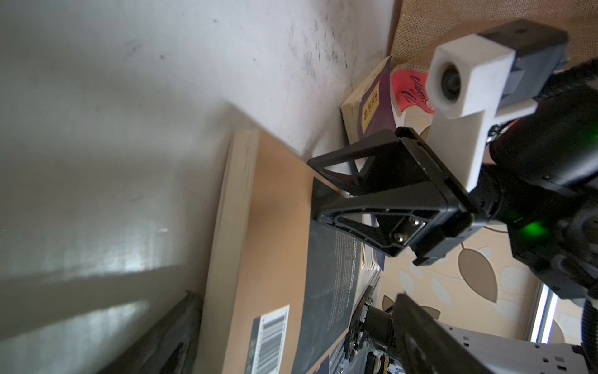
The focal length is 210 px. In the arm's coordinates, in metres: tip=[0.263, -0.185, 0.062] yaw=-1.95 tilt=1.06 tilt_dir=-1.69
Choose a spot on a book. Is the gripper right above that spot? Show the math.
Book: at (283, 273)
Where the gripper would land: (262, 287)
Gap right in the image: about 0.018 m
Gap up in the image: about -0.005 m, ignoring height (the point only appears above the landing spot because of the viewpoint)
Image right, in the arm's axes = (cos(yaw), sin(yaw)) = (cos(-1.95), sin(-1.95)) = (-0.370, -0.929)
Image up, in the arm's axes = (-sin(yaw), cos(yaw)) = (0.929, -0.370)
Move = gap right * image right + gap up * image up = 0.018 * (-0.370, -0.929) + (-0.005) * (0.929, -0.370) = (-0.011, -0.015) m
Goal = tip + move = (0.263, -0.185) + (-0.011, -0.015) = (0.252, -0.200) m
Distance to move = sqrt((-0.011)^2 + (-0.015)^2) = 0.019 m
Lined up (within 0.02 m)? 0.019 < 0.02, so yes
